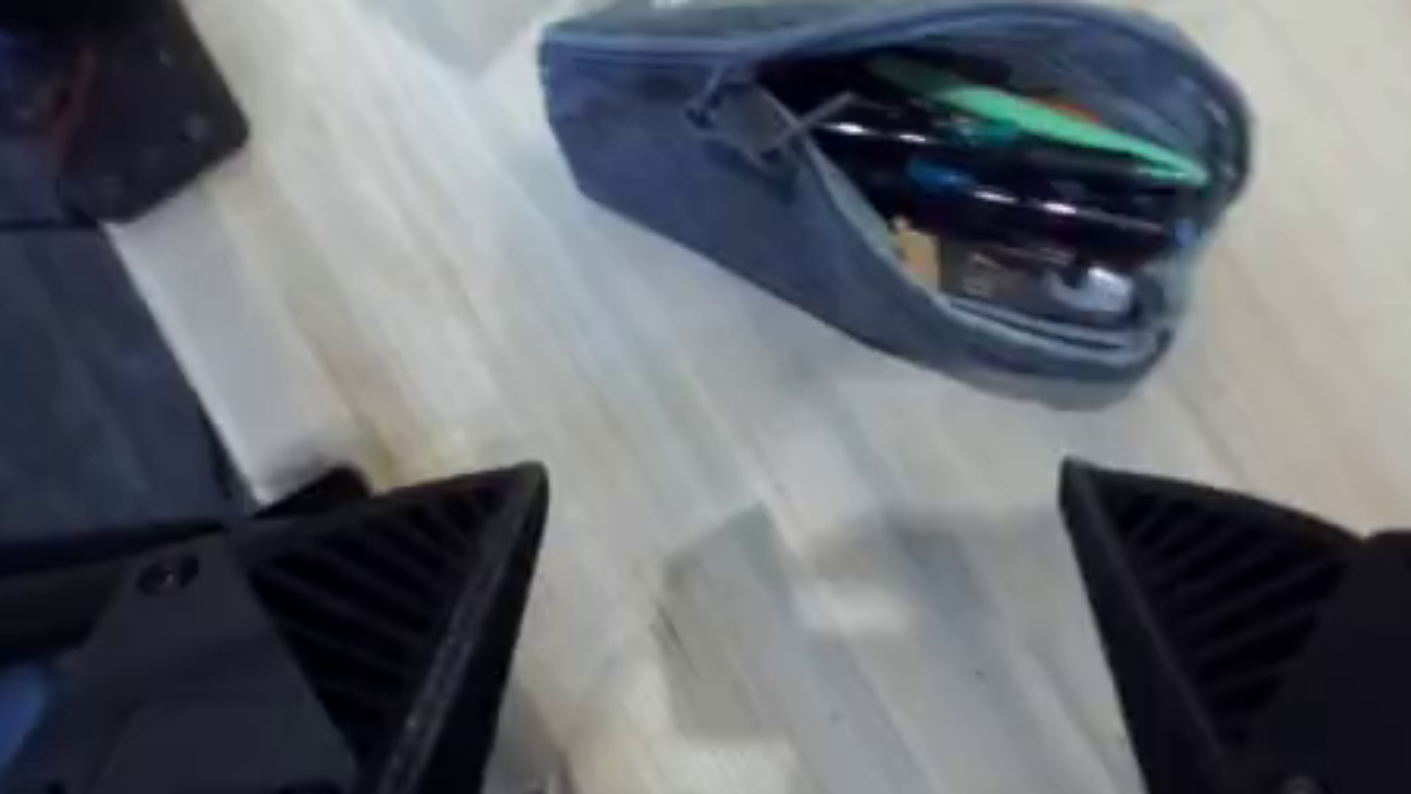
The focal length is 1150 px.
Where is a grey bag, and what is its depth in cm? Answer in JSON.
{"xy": [694, 155], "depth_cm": 36.6}
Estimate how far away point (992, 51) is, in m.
0.353
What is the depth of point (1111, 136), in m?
0.366
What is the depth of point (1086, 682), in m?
0.407
